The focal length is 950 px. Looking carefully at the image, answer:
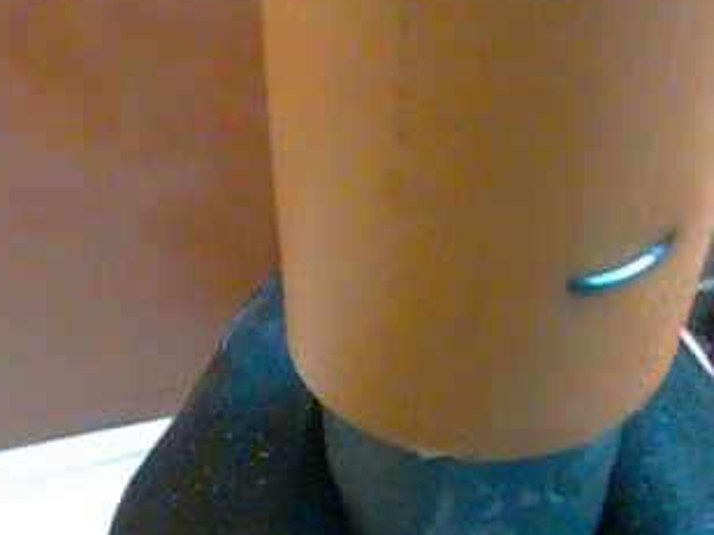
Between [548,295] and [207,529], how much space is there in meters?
0.027

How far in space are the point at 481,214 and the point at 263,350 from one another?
24mm

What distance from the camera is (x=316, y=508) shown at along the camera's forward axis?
6.5cm

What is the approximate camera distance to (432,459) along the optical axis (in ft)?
0.196

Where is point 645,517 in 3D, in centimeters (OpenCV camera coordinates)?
(1.9, 1.7, 6.3)

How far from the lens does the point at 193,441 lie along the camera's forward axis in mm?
68

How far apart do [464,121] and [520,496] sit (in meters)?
0.025

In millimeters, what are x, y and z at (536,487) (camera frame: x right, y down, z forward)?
(12, 14, 61)

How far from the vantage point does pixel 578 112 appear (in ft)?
0.169

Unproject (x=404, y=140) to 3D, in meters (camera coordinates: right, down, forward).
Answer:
(0.003, -0.007, 0.054)

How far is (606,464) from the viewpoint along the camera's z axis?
0.064 metres

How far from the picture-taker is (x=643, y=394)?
0.061 m

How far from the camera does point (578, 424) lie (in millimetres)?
59

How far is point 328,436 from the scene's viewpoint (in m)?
0.067

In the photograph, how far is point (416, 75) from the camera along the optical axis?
52 millimetres

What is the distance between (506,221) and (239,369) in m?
0.026
